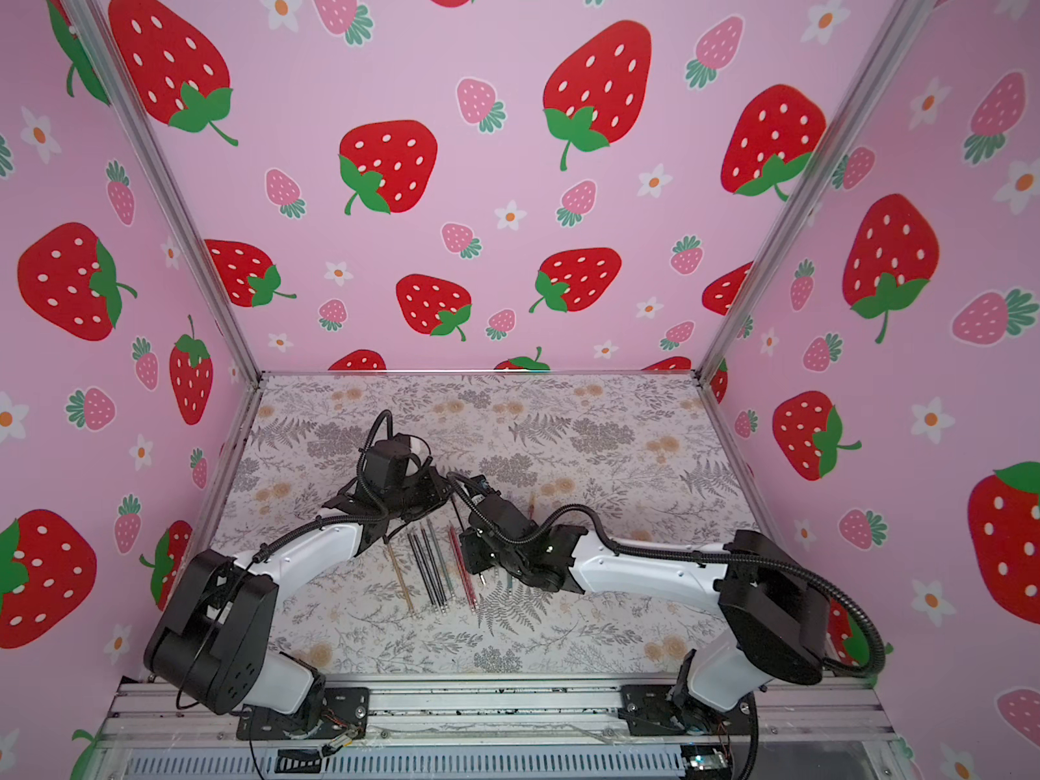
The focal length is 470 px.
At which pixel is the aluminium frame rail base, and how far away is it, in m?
(795, 731), 0.739 m
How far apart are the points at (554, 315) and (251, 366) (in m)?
0.784
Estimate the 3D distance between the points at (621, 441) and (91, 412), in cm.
102.0
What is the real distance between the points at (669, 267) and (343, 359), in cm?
81.3
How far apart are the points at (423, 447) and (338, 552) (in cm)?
51.1
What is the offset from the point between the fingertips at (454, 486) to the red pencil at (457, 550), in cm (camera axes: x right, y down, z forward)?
0.6, 13.3, 4.7
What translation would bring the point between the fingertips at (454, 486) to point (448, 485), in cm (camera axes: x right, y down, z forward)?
-1.2, -0.3, -0.5
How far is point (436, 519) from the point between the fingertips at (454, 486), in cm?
13.3
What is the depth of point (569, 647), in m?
0.820
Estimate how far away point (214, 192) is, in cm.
91.4
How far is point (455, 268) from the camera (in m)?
1.049
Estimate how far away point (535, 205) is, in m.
0.943
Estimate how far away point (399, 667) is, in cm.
80.3
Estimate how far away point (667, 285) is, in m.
1.082
